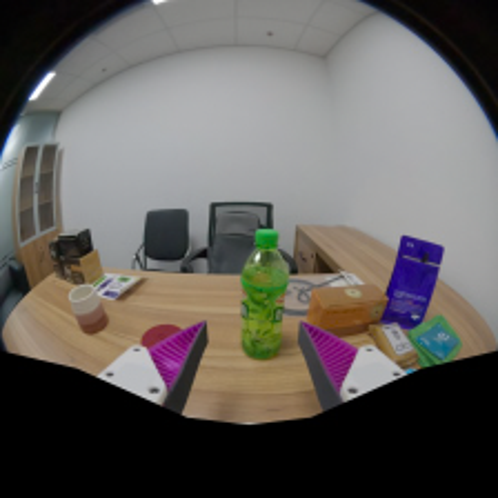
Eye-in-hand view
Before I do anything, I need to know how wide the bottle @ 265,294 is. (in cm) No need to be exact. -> My estimate is 5 cm.
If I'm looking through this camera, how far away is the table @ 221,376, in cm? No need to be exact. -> It's about 27 cm away.
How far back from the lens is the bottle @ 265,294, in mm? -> The depth is 243 mm.
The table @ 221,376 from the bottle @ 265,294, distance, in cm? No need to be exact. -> Approximately 17 cm.
